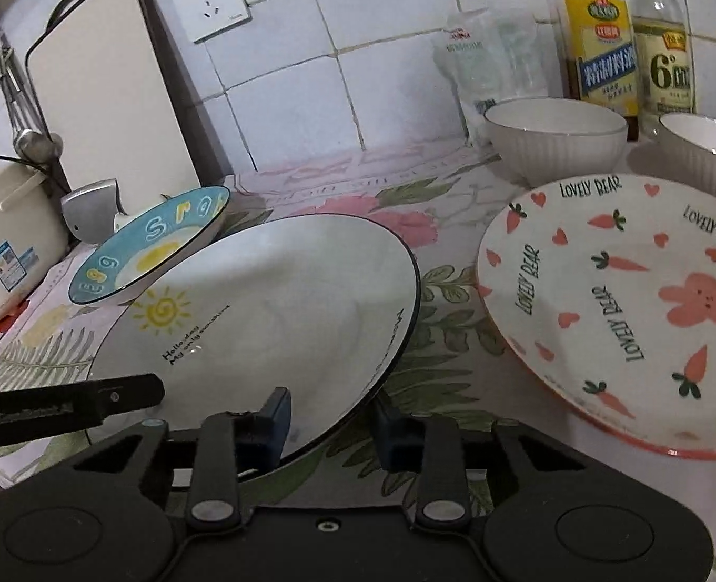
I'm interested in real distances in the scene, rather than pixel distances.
- How far does the point at 459,6 sit from the point at 147,156?
- 17.1 inches
- Which is further into the scene, the point at 29,400 or the point at 147,156?
- the point at 147,156
- What's the range from the camera to the point at 423,564?
- 1.8 inches
- Figure out the depth difference between the point at 238,59 and the closer point at 459,6
- 2.9 inches
- Camera-to-point at 40,73 range?
- 15.6 inches
